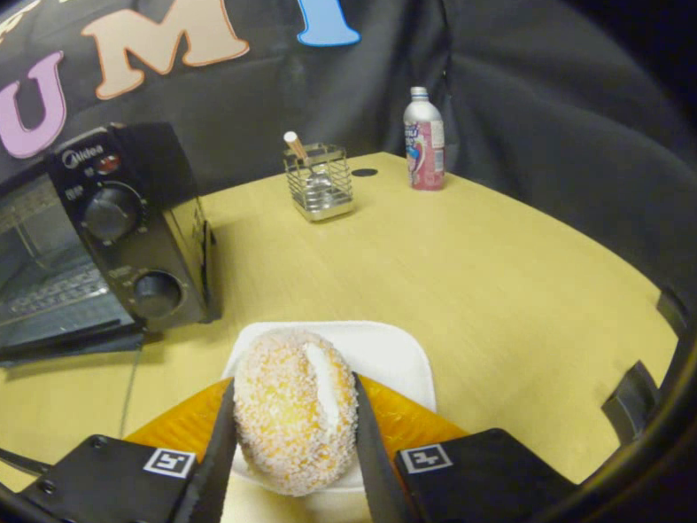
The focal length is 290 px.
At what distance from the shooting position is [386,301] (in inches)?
9.99

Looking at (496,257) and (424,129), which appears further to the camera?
(424,129)

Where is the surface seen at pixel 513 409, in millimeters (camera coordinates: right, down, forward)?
(117, 110, 146)

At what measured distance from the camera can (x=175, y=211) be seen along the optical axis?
7.56 inches

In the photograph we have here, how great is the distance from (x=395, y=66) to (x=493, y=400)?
2.661 ft

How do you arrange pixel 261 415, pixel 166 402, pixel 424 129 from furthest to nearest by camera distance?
pixel 424 129, pixel 166 402, pixel 261 415

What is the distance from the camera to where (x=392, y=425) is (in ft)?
0.295

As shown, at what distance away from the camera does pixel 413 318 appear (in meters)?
0.234

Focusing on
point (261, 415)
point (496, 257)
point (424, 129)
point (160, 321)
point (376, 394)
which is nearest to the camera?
point (261, 415)

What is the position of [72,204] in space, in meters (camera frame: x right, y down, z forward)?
(-0.172, -0.045, 0.118)

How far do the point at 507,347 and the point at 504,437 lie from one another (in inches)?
5.87

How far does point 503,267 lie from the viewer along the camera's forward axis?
0.283 metres

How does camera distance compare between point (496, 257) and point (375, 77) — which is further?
point (375, 77)

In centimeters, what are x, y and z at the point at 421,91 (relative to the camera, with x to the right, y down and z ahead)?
(12.4, -29.3, 36.1)

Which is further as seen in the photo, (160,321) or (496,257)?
(496,257)

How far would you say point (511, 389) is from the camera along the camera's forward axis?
161 millimetres

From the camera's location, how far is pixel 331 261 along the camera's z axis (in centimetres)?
31.1

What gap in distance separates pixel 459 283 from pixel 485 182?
67.1 centimetres

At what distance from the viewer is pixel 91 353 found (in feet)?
0.548

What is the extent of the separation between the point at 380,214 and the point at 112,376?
0.386 meters

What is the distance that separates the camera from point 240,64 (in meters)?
0.461

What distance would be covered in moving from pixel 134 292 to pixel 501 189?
87.6 cm

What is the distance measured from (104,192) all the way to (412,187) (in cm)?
44.9
